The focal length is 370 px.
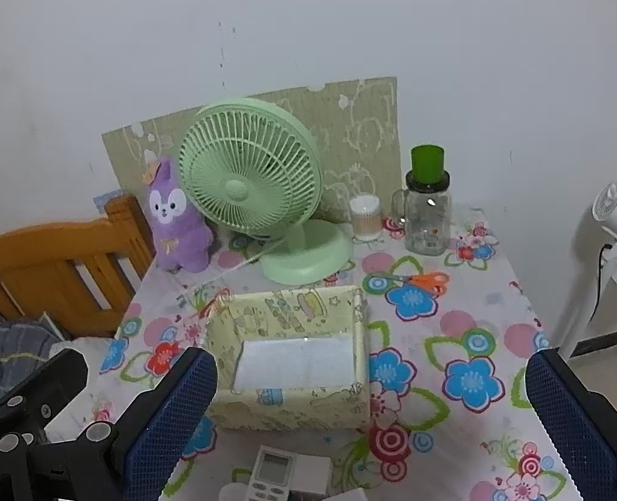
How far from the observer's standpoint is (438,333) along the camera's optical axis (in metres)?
0.495

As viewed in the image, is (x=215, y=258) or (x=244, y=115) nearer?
(x=244, y=115)

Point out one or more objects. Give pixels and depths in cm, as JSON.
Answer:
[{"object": "white remote", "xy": [266, 494], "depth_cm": 33.4}, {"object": "pale yellow box", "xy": [292, 358], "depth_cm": 50.4}]

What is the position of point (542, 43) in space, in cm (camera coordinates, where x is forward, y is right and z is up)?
(50.3, 41.2, 38.4)

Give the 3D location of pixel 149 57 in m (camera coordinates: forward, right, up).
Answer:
(0.579, -0.309, 0.348)

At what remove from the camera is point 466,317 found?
505 mm

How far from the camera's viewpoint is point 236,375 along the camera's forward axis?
0.500 m

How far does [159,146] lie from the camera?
68.9cm

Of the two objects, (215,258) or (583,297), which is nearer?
(215,258)

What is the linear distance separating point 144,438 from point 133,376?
0.548m

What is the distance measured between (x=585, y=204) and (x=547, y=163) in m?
0.177

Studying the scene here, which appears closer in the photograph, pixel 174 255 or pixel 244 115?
pixel 244 115

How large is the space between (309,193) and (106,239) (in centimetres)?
55.8

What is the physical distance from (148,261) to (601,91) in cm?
105.6

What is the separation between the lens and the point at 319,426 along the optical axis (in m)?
0.402

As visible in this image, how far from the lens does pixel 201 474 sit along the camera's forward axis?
393 millimetres

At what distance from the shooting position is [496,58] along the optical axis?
21.18 inches

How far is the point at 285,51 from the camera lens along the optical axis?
22.53 inches
